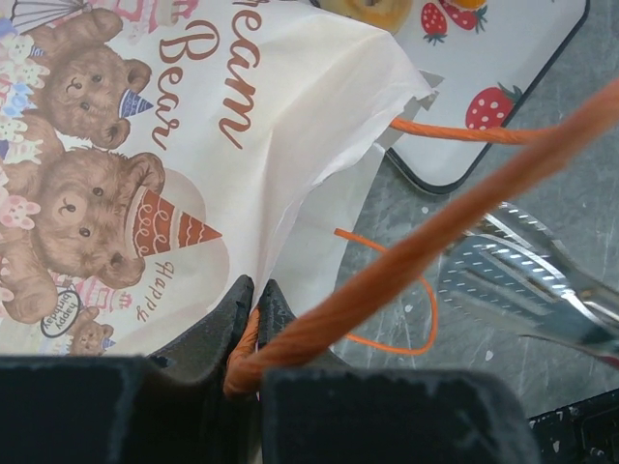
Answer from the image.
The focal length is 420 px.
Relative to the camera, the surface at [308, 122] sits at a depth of 166 millimetres.
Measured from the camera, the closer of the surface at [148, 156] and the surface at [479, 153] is the surface at [148, 156].
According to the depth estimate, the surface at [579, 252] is 492 millimetres from the camera.
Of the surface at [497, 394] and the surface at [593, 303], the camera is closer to the surface at [497, 394].
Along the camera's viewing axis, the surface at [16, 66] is 207 millimetres out.
